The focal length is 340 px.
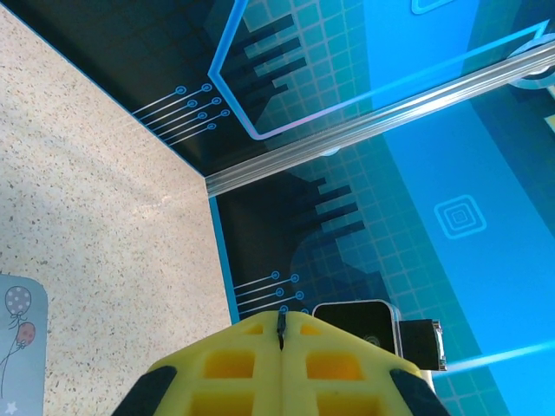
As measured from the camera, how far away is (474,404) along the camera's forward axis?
1.804ft

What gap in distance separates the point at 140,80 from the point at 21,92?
8.03 inches

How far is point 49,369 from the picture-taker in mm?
276

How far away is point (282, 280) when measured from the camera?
717 millimetres

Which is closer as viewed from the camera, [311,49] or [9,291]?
[9,291]

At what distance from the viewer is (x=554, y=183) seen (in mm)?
623

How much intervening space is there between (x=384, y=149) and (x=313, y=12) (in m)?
0.347

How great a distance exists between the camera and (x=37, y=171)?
0.333 metres

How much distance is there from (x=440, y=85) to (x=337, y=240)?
404mm

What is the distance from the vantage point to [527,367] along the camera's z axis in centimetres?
54.5

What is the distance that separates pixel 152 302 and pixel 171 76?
0.348 meters

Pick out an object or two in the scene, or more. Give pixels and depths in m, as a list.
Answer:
- key [282, 329]: 0.079 m

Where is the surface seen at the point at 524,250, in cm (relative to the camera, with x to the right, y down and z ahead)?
(44.5, 7.7, 60.2)

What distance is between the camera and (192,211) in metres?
0.655

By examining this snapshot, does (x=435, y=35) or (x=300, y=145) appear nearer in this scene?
(x=435, y=35)

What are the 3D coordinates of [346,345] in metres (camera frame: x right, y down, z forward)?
(0.015, 0.030, 0.072)

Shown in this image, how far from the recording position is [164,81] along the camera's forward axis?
1.779ft

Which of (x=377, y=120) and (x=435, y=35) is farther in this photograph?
(x=377, y=120)
